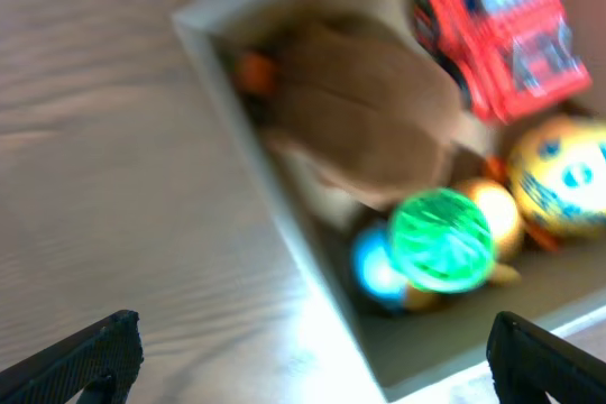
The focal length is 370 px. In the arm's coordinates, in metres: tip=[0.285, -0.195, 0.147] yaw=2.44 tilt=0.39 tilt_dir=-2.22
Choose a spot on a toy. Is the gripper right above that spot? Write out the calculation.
Toy: pixel (577, 166)
Where the gripper would land: (312, 236)
Offset right in the image ~ 0.130 m
Offset up in the image ~ 0.047 m
Image right, in the arm's axes = (cos(yaw), sin(yaw)) = (cos(2.44), sin(2.44)) = (-0.764, 0.645)
Image up, in the arm's axes = (-sin(yaw), cos(yaw)) = (-0.645, -0.764)
Move = offset right * image right + offset up * image up = 0.130 * (-0.764, 0.645) + 0.047 * (-0.645, -0.764) = (-0.130, 0.048) m
Target = tip + move = (0.285, -0.195) + (-0.130, 0.048) = (0.155, -0.147) m
Distance to move = sqrt((-0.130)**2 + 0.048**2) = 0.139 m
Lined up (within 0.02 m)? 0.139 >= 0.02, so no
